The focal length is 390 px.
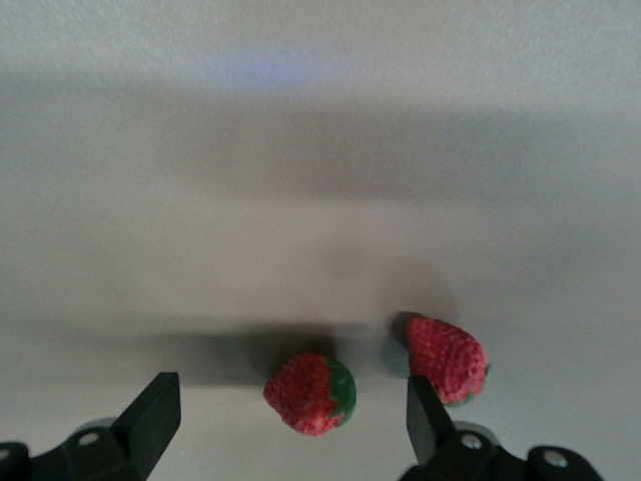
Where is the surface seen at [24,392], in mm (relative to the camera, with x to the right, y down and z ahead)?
(-130, 65, 167)

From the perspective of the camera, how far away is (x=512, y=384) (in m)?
0.187

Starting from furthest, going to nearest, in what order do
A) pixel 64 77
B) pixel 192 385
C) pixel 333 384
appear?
1. pixel 192 385
2. pixel 333 384
3. pixel 64 77

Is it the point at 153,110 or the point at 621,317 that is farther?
the point at 621,317

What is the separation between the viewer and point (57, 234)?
142 millimetres

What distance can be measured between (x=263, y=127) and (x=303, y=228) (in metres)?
0.040

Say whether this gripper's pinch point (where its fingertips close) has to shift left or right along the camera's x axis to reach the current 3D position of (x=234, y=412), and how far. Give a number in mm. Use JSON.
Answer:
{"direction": "left", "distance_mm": 31}

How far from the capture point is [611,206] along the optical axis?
154 mm

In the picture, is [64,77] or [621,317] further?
[621,317]

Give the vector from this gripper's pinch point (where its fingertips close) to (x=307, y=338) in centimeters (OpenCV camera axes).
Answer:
(0.4, -1.8, 0.4)

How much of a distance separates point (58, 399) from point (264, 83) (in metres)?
0.162

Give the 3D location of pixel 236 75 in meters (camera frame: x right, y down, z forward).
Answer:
(-0.028, -0.054, 0.126)

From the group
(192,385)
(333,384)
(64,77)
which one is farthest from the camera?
(192,385)

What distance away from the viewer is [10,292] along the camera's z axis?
0.149 meters

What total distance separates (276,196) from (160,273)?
5.5cm

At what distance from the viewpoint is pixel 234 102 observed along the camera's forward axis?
129 mm

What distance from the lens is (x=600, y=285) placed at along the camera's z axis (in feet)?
0.552

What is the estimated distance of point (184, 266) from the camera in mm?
151

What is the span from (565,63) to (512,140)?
0.029m

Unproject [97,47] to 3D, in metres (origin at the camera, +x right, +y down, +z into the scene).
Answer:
(-0.070, -0.060, 0.119)

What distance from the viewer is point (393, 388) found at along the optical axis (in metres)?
0.183

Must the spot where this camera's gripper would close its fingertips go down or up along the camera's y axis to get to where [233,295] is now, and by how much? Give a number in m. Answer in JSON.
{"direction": "up", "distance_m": 0.038}

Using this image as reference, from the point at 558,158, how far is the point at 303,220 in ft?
0.323

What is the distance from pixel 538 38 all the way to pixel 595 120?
3.8 centimetres

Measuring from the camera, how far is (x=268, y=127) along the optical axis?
0.436 feet

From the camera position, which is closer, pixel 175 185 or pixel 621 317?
pixel 175 185

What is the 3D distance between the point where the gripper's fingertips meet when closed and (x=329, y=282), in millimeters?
46
